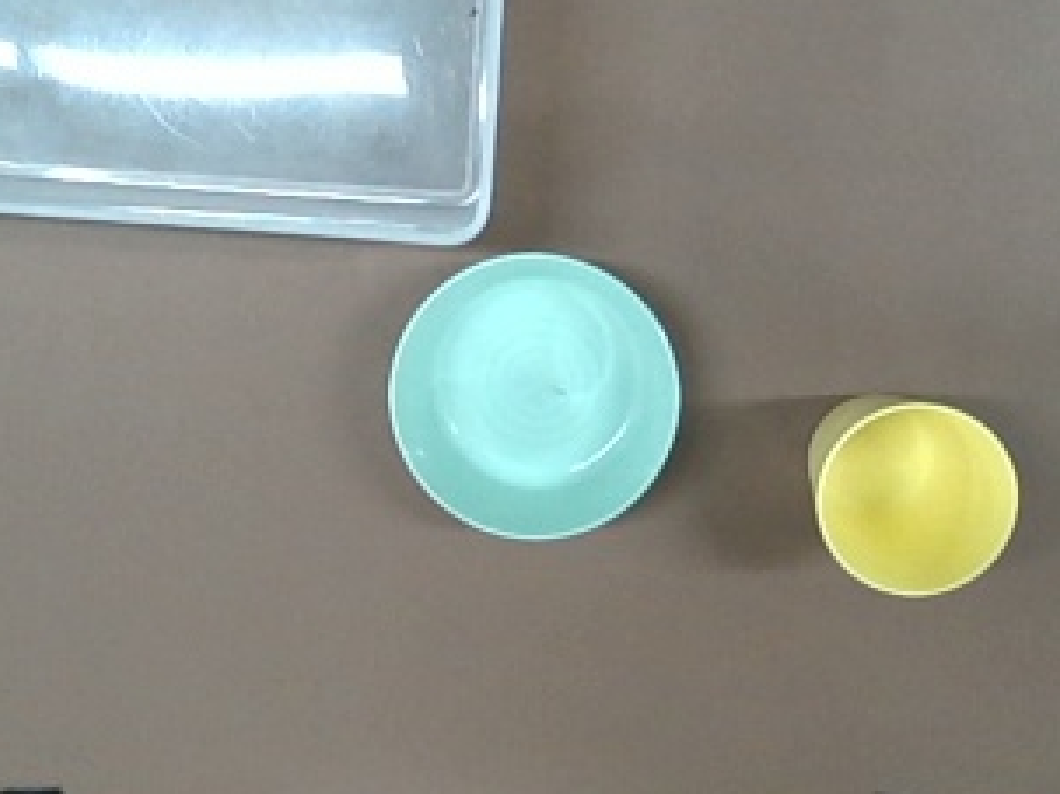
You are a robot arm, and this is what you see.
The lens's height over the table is 58.9cm.
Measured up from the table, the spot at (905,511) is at 3.6cm.
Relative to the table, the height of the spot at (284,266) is 0.0cm.
